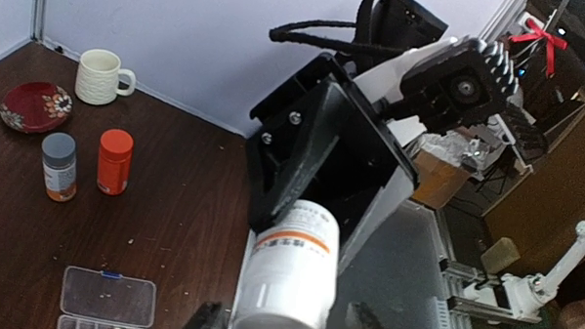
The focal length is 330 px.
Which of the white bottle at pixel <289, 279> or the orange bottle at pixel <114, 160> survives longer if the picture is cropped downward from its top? The white bottle
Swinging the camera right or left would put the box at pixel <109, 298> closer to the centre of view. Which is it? Left
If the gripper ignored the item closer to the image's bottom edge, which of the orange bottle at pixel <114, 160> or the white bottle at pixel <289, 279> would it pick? The orange bottle
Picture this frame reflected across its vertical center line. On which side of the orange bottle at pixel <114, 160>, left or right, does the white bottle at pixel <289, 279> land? Left
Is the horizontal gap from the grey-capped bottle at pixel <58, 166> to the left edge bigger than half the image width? No
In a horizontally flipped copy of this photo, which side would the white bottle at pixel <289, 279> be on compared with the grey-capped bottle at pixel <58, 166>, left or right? Left
